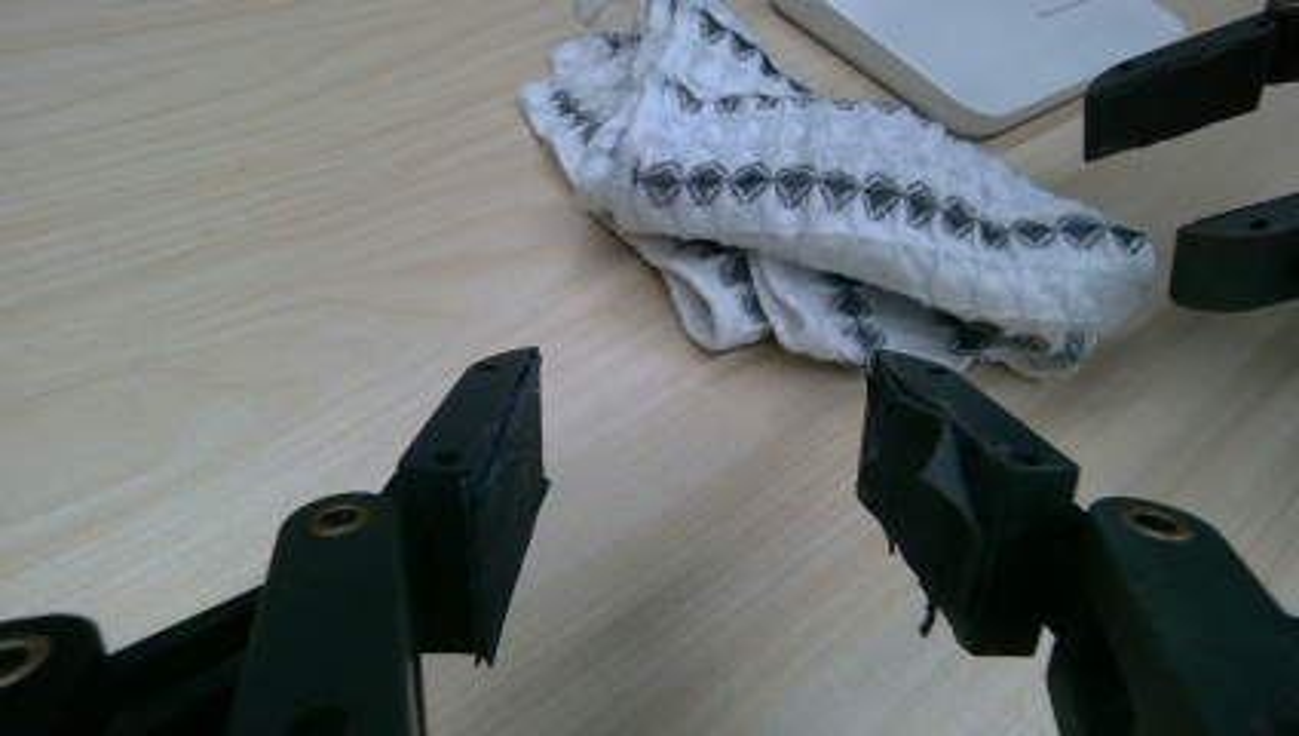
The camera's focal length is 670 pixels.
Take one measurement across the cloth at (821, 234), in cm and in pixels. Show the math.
Actual size ≈ 18.8 cm
Opposite edges: (541, 80), (1067, 370)
Size in the image = √((1067 - 541)² + (370 - 80)²) = 601 px
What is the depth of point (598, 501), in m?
0.145
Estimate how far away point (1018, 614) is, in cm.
7.5
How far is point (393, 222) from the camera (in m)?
0.187
